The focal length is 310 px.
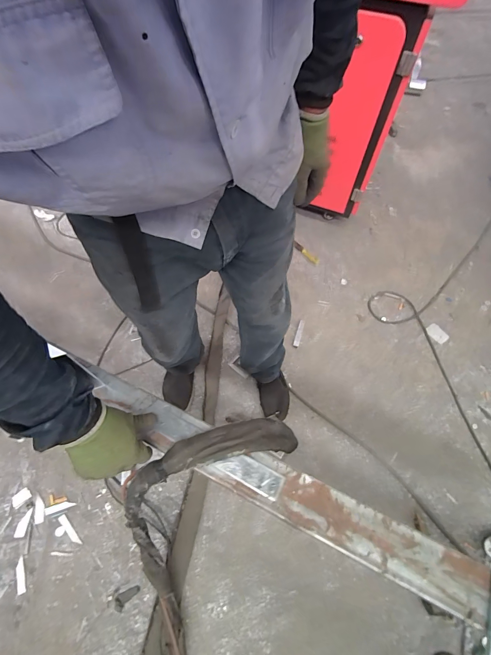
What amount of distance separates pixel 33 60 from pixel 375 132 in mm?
1227

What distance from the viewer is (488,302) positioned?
4.216 feet

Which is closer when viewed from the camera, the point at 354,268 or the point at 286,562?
the point at 286,562

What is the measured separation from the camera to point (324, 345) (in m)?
1.21

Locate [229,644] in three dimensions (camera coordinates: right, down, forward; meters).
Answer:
(-0.041, 0.797, 0.778)

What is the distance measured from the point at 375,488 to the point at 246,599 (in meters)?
0.47

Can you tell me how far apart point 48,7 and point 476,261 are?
1690 millimetres

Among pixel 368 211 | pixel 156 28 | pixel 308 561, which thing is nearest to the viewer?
pixel 156 28

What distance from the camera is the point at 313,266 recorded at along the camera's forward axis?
1366 mm

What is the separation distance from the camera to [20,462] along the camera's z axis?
39.41 inches

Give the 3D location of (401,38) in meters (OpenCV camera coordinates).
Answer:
(0.448, -0.828, 0.887)

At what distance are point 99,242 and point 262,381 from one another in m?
0.70

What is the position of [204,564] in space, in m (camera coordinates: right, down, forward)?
(-0.115, 0.657, 0.858)

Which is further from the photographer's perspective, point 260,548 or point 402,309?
point 402,309

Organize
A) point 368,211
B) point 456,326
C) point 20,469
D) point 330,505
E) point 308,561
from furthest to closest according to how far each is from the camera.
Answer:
point 368,211 > point 456,326 > point 20,469 > point 308,561 > point 330,505

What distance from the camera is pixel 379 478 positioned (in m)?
0.95

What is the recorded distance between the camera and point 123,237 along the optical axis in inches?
17.98

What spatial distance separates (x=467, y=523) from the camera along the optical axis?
0.91 m

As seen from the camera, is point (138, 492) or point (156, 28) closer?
point (156, 28)

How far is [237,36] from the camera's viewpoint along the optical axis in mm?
183

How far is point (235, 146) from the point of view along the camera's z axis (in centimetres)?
26.4

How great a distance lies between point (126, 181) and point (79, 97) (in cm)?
7.8

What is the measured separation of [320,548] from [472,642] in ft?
1.32
